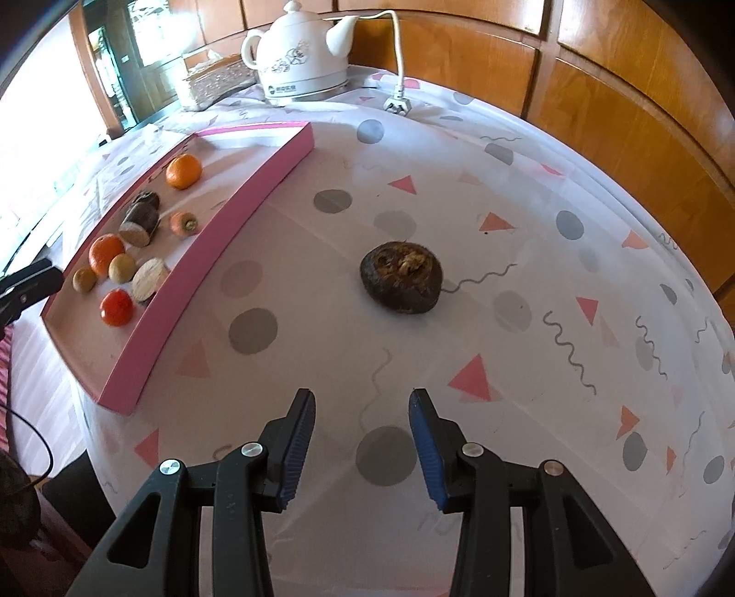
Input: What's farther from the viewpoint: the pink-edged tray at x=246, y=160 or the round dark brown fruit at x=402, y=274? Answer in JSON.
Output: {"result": "pink-edged tray"}
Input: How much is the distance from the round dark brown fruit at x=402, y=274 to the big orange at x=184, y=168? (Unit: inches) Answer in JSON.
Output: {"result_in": 9.9}
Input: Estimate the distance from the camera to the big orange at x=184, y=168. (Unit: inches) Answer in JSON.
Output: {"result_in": 8.6}
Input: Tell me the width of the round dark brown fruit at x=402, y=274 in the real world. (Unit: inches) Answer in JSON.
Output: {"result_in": 1.9}
